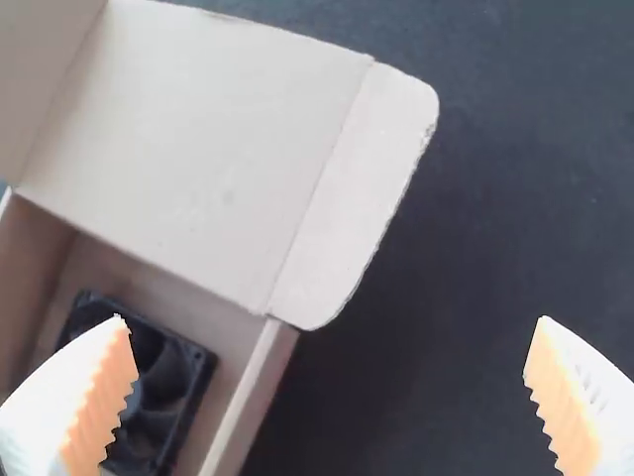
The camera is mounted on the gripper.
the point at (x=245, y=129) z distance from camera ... 24.1 centimetres.
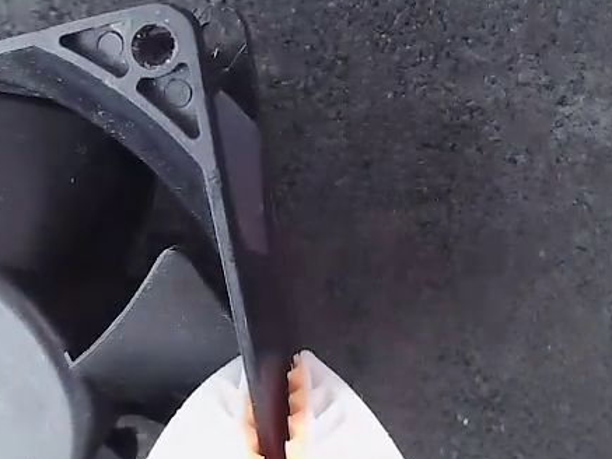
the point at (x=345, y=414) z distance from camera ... 13.0 centimetres.
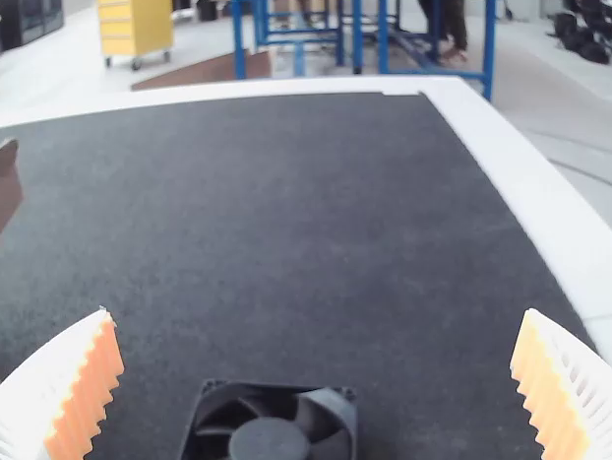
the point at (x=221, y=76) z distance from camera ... 316.3 centimetres.
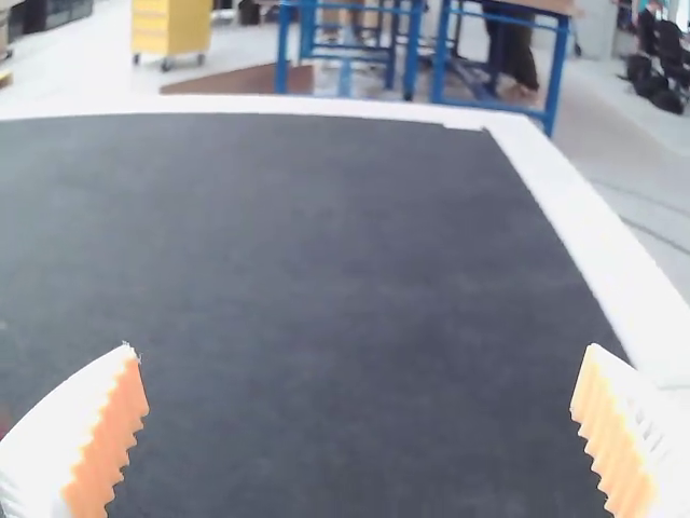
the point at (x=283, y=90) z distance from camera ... 307.6 centimetres.
